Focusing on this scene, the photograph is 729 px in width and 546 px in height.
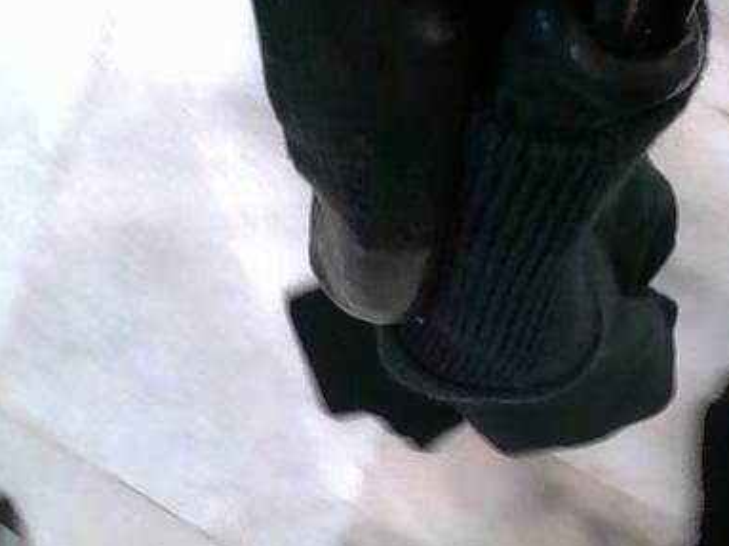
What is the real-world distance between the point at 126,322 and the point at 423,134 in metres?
0.613

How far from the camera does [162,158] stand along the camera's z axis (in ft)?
2.077

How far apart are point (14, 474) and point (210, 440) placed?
6.41 inches

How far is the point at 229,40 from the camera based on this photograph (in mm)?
631

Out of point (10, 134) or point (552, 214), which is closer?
point (552, 214)

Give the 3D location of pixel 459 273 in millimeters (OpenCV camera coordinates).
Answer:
(9, 0, 76)

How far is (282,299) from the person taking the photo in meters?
0.640

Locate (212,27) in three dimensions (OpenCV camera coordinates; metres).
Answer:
(-0.118, -0.190, 0.630)

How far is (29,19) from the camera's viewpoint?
62.4 cm

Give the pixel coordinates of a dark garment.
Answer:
(556, 299)

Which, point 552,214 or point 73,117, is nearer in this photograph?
point 552,214

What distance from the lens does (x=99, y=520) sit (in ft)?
2.119

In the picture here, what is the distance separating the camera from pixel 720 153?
0.648 metres

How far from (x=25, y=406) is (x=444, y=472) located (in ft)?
1.164

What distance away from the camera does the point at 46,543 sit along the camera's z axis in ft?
2.114

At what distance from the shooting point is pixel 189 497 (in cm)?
64.8

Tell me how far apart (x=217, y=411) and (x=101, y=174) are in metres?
0.212
